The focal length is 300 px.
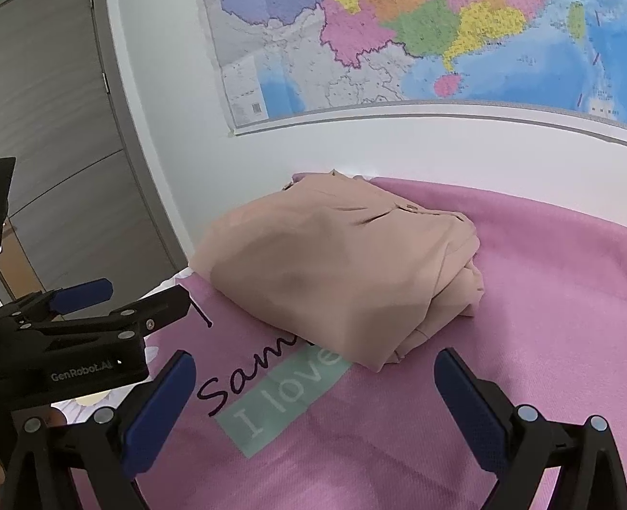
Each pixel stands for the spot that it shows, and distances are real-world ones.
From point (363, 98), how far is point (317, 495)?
1.488 feet

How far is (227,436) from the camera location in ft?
0.605

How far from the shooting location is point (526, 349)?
18.2 cm

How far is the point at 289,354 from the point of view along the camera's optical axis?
0.245 m

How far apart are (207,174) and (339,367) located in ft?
2.679

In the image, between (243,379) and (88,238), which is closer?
(243,379)

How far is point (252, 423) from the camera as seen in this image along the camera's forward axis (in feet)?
0.631

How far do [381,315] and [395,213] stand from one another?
0.163 metres

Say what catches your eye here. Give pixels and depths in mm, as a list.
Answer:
- pink bedspread (528, 334): 193 mm

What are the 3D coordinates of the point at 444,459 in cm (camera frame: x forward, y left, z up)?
(13.6, -8.0, -12.2)

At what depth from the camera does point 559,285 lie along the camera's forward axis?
0.750 ft

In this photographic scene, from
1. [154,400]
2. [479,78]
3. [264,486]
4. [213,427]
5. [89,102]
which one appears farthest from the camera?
[89,102]

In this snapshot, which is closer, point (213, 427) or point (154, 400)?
point (154, 400)

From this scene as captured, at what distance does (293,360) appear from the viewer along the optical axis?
0.238 metres

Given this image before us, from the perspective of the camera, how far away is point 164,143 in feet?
3.396

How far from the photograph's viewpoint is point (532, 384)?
156 mm

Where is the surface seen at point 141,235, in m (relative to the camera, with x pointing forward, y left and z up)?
(1.178, 0.770, 0.096)

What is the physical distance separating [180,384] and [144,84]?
129.5cm
